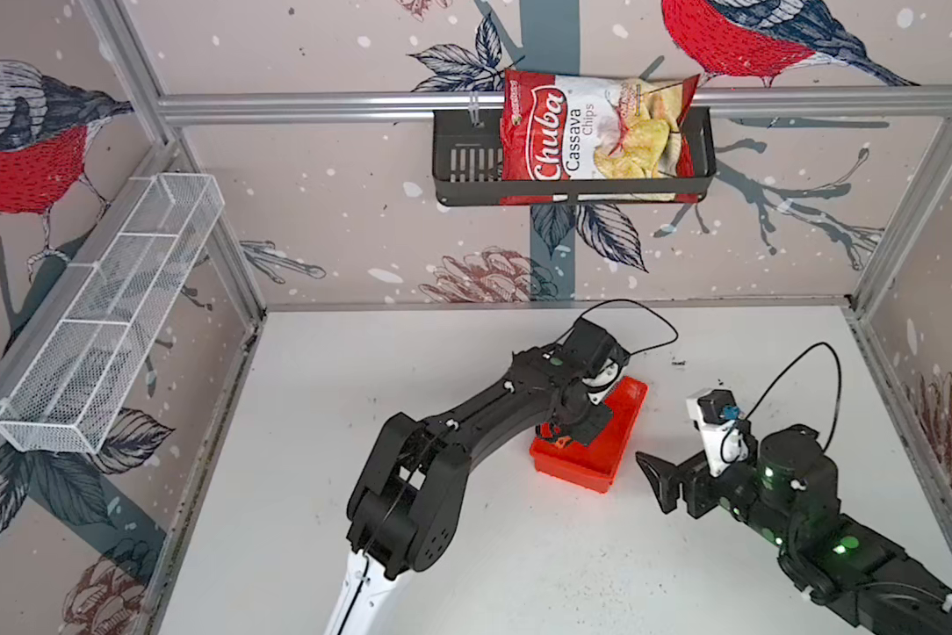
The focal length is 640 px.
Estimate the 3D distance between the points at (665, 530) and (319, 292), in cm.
78.7
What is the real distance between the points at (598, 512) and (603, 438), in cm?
12.4
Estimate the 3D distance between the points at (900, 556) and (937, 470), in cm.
58.9
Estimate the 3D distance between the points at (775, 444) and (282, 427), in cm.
78.3
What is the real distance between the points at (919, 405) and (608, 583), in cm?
65.6
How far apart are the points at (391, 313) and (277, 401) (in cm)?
28.8
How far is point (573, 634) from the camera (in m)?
0.851
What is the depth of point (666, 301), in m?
1.267
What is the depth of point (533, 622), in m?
0.856
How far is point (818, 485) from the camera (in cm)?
59.1
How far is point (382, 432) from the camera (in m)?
0.606
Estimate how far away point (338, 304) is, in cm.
126.2
